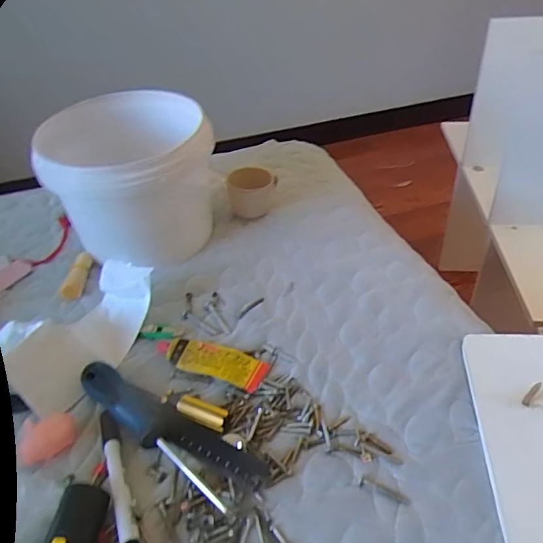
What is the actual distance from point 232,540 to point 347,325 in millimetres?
240

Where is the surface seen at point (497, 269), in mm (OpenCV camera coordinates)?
(421, -4, 906)

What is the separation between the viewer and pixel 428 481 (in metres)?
0.390

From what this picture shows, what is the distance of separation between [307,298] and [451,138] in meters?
0.918

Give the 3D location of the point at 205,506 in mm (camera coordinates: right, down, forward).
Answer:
(-52, 185, 383)

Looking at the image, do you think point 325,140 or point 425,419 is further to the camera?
point 325,140

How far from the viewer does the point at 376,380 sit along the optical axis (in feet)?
1.530

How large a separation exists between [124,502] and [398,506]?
0.213 m

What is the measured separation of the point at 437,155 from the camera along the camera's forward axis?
1.790m

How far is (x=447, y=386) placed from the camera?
455 millimetres

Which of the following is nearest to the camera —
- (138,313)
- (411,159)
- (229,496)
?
(229,496)

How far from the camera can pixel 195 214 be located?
563 mm

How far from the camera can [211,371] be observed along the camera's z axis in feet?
1.548

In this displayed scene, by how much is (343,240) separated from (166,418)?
1.042 feet

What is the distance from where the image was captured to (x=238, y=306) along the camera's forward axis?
54.8 centimetres

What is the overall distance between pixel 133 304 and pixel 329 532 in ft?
0.992

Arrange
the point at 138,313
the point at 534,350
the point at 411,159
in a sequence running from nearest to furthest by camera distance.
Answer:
the point at 534,350 < the point at 138,313 < the point at 411,159

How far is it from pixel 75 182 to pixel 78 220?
0.068m

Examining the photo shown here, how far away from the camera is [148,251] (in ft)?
1.863

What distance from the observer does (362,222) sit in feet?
2.145

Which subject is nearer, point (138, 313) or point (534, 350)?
point (534, 350)

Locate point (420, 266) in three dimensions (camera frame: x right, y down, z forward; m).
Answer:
(0.177, -0.006, 0.580)

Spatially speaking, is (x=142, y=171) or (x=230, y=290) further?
(x=230, y=290)
